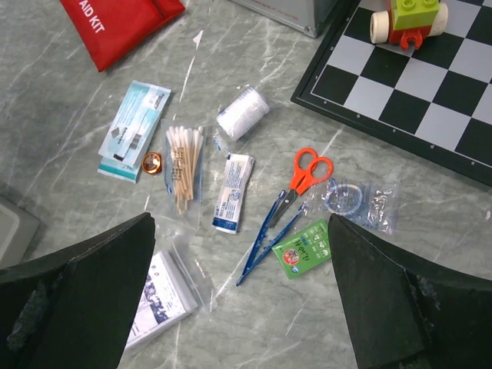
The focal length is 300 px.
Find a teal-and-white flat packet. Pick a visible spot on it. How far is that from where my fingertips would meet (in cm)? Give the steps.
Where the fingertips would meet: pixel (240, 220), depth ~ 14.9 cm
Teal-and-white flat packet: pixel (135, 127), depth ~ 36.3 cm
Ahead = object depth - fingertip depth = 36.3 - 14.9 = 21.4 cm
Right of the fingertips ~ -13.5 cm
Down from the fingertips ~ -8.6 cm
Straight-line distance = sqrt(ahead**2 + right**2 + down**2) = sqrt(21.4**2 + (-13.5)**2 + (-8.6)**2) = 26.7 cm
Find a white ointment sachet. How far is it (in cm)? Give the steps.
Pixel: (233, 192)
Edges: (222, 230), (242, 154)
Size in pixels = sqrt((242 - 222)**2 + (230 - 154)**2) = 79 px
Actual size ~ 8.3 cm
Depth = focal length * actual size / size in pixels = 300 * 8.3 / 79 = 31.5 cm
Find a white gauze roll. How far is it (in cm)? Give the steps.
Pixel: (242, 113)
Edges: (224, 130), (263, 96)
Size in pixels = sqrt((263 - 224)**2 + (130 - 96)**2) = 52 px
Actual size ~ 5.3 cm
Depth = focal length * actual size / size in pixels = 300 * 5.3 / 52 = 30.6 cm
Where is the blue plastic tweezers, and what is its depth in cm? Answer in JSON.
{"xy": [265, 250], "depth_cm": 30.6}
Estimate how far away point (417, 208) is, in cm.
28.4
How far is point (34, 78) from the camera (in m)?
0.427
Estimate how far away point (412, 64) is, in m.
0.289
